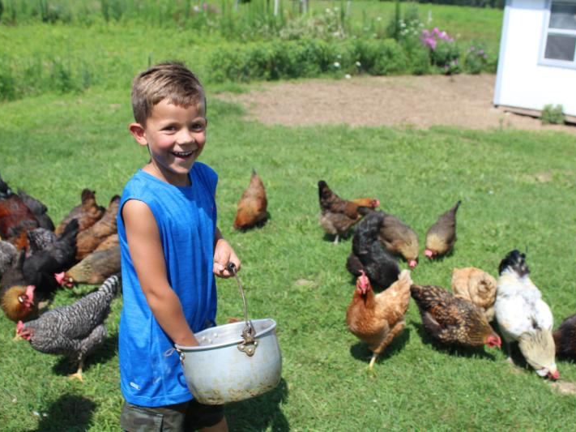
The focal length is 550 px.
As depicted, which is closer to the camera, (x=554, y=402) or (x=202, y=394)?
(x=202, y=394)

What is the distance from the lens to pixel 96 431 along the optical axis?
3.58 metres

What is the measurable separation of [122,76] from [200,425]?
12.6 m

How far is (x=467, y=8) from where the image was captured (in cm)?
3556

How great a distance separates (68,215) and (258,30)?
12497 millimetres

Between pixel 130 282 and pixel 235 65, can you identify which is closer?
pixel 130 282

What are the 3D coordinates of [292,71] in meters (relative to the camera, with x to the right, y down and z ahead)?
(0.12, -4.04, 15.53)

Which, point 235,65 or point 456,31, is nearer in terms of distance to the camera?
point 235,65

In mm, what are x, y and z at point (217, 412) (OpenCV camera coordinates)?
(-347, 970, 2744)

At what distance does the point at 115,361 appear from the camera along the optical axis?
4344 mm

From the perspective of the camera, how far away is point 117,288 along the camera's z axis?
475 cm

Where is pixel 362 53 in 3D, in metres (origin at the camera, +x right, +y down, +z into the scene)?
(2.24, -4.86, 16.60)

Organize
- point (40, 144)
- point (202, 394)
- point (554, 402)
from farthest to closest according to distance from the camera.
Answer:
point (40, 144) > point (554, 402) > point (202, 394)

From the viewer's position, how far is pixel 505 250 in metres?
6.19

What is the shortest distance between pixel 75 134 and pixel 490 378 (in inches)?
343

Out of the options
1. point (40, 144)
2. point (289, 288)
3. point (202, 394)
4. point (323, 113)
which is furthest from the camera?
point (323, 113)

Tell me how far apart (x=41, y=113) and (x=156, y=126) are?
1024 centimetres

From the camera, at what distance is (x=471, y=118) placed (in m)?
12.9

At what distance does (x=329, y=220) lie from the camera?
247 inches

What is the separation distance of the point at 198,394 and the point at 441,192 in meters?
6.25

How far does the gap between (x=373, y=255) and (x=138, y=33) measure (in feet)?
49.2

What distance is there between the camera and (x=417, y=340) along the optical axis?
15.6ft

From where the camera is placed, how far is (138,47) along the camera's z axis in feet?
54.1
